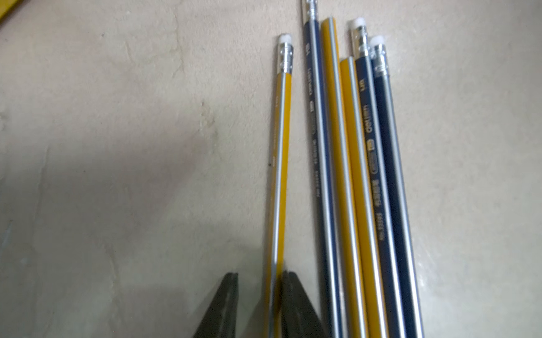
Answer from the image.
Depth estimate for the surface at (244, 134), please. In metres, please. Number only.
0.102
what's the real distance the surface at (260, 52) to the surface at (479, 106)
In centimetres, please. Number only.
10.7
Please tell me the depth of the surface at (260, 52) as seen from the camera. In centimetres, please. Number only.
10.7
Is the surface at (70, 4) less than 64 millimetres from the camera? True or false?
false
